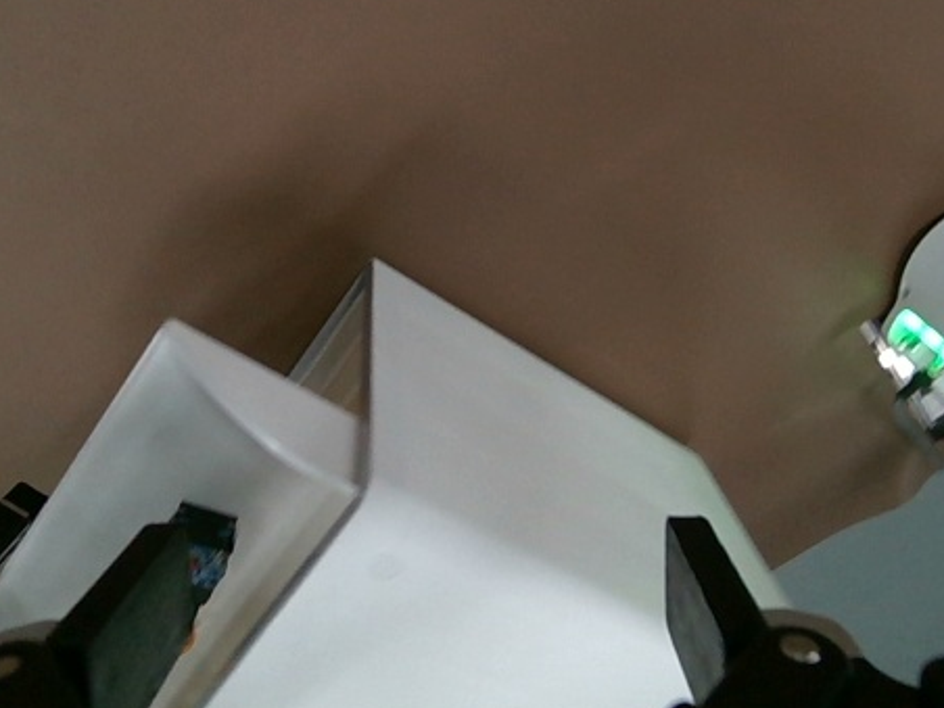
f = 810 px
tool tip to the drawer located at [205, 425] along axis: 216 mm
the drawer located at [205, 425] lateral position vs fingertips: Left by 119 mm
